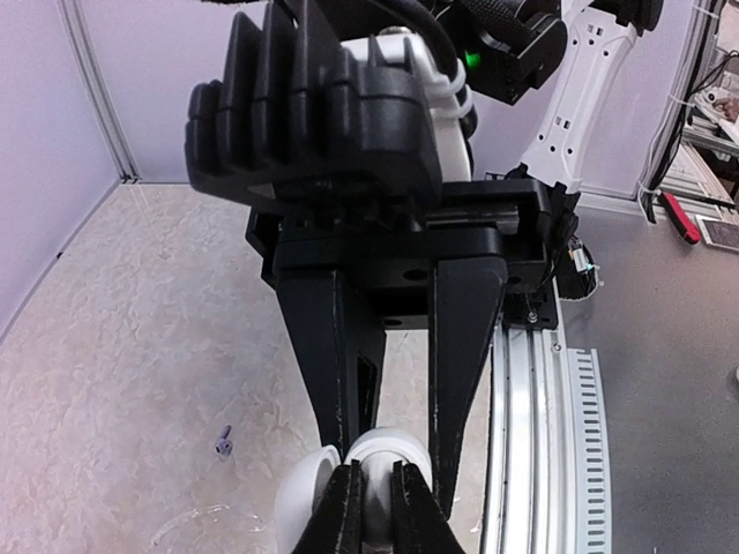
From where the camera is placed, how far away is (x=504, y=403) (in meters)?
0.40

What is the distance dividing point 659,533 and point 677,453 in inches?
3.75

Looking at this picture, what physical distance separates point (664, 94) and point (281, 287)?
0.66 m

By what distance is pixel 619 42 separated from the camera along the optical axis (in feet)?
0.96

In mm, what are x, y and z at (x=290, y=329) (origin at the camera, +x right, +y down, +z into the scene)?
(-24, 15, 120)

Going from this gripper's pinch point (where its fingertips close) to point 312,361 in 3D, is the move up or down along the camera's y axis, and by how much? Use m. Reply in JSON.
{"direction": "up", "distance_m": 0.026}

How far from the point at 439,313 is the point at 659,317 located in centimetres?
50.1

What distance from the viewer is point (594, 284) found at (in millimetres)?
491

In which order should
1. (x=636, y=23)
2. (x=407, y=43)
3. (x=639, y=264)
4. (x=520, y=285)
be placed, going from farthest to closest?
(x=639, y=264)
(x=636, y=23)
(x=520, y=285)
(x=407, y=43)

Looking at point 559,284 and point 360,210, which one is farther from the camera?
point 559,284

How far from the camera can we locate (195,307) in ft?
1.62

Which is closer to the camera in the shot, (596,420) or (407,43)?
(407,43)

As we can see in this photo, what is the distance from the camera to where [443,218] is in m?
0.12

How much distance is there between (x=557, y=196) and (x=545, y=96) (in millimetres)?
258

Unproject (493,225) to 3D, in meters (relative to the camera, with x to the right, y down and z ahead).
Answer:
(0.037, -0.016, 0.117)

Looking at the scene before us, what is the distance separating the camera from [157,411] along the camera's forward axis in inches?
15.58

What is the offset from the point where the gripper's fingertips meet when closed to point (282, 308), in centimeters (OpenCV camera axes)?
(-2.8, -4.1, 2.7)

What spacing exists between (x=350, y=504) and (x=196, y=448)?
36.5 cm

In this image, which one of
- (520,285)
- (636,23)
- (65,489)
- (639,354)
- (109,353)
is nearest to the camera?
(520,285)

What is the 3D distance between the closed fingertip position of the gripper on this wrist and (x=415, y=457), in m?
0.01

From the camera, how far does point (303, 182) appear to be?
60mm

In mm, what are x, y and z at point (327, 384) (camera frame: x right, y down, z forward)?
(-12, 31, 114)

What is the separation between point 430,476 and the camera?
9.7 centimetres

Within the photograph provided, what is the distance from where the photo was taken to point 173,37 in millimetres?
545

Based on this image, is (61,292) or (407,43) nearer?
(407,43)

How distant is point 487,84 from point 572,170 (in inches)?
8.97

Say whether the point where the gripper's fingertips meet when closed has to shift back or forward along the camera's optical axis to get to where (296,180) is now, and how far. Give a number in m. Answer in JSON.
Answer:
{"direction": "back", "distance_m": 0.035}
